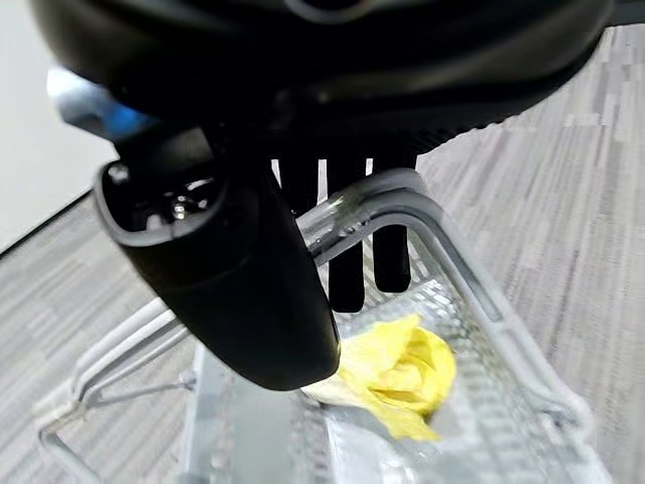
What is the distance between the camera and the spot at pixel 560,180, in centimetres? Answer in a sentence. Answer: From the viewpoint of this photo, the spot at pixel 560,180 is 92.0 cm away.
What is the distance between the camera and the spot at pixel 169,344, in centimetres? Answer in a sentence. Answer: From the viewpoint of this photo, the spot at pixel 169,344 is 19.5 cm away.
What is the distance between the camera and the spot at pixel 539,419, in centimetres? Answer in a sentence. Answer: From the viewpoint of this photo, the spot at pixel 539,419 is 16.0 cm away.
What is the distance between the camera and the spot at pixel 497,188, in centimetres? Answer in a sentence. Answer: From the viewpoint of this photo, the spot at pixel 497,188 is 99.3 cm away.
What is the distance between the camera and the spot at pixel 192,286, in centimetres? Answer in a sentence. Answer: From the viewpoint of this photo, the spot at pixel 192,286 is 5.3 cm away.
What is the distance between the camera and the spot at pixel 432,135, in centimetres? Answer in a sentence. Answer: From the viewpoint of this photo, the spot at pixel 432,135 is 6.4 cm away.
